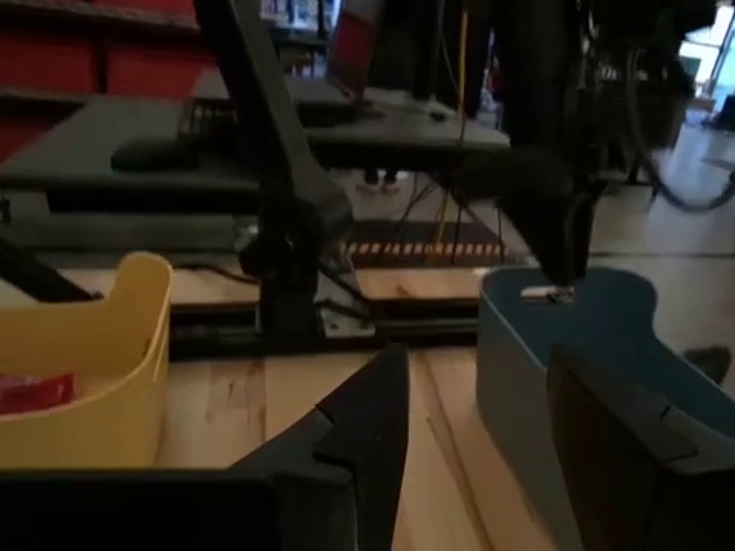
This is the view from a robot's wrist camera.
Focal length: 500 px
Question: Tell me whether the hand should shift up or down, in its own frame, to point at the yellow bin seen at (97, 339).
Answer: It's down.

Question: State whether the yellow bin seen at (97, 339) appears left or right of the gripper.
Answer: The yellow bin seen at (97, 339)? left.

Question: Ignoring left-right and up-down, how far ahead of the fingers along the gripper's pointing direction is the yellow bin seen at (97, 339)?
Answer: Roughly 25.9 cm.

